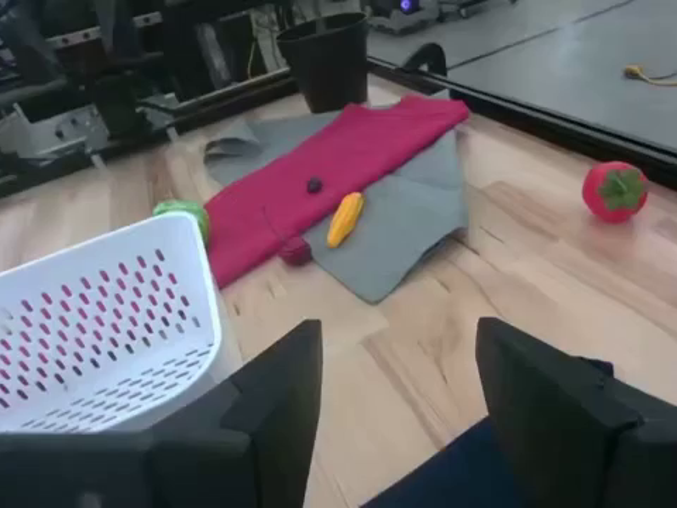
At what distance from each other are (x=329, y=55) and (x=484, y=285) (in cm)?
38.3

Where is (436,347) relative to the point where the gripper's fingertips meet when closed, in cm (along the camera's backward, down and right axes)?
(-14.9, 3.4, 4.1)

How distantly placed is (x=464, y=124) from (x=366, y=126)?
106mm

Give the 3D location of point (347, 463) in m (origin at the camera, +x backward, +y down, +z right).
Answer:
(-0.214, 0.099, 0.004)

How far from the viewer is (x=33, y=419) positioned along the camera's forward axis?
0.287 meters

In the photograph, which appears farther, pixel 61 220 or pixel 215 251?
pixel 61 220

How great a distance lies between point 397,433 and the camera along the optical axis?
220 mm

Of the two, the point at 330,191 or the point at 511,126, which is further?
the point at 511,126

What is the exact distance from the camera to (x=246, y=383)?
0.073 m

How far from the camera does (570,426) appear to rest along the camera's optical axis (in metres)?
0.066

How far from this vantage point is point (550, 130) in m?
0.409

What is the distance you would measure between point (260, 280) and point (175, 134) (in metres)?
0.408

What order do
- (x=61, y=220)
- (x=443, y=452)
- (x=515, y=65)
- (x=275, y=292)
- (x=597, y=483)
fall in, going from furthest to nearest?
(x=515, y=65) → (x=61, y=220) → (x=275, y=292) → (x=443, y=452) → (x=597, y=483)

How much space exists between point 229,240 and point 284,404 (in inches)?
13.23

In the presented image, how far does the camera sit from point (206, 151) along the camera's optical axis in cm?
55.1

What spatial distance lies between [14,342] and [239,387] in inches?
10.38

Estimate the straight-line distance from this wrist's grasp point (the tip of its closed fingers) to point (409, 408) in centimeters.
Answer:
13.7

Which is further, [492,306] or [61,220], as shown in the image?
[61,220]

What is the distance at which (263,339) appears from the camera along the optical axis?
11.68 inches

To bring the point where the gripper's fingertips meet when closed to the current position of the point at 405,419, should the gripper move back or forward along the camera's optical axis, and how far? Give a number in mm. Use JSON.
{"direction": "forward", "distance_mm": 117}

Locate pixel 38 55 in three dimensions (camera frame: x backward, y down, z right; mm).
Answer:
(-452, -191, -289)

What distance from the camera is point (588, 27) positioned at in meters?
3.394

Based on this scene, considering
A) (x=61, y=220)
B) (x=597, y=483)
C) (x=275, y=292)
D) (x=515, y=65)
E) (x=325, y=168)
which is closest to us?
(x=597, y=483)

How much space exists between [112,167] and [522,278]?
0.564 meters

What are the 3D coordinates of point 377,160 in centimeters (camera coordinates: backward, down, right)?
(-42.6, -8.7, 3.6)

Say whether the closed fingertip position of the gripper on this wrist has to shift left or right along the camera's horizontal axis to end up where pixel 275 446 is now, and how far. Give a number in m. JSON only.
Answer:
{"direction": "left", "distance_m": 0.024}

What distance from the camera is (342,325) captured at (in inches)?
11.43
